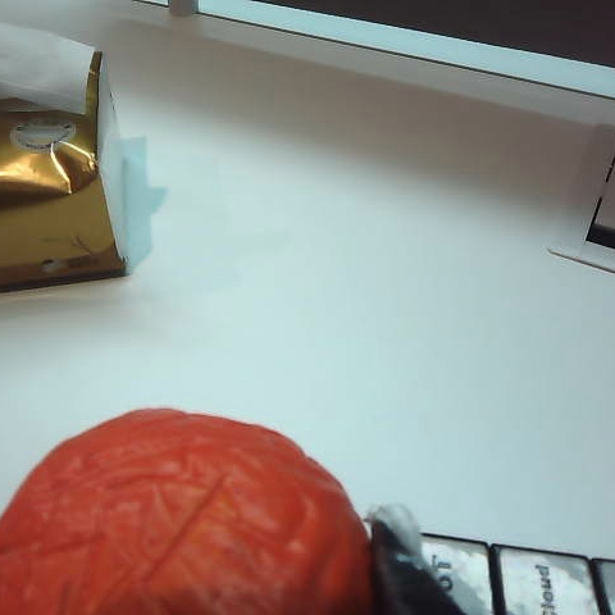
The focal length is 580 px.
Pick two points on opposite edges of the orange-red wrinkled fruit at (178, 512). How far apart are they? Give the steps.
Real span ≈ 5.7 cm
Endpoints: (4, 512), (354, 512)
Apparent span = 354 - 4 = 350 px
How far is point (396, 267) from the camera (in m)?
0.254
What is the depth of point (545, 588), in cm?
11.2
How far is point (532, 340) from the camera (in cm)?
22.4
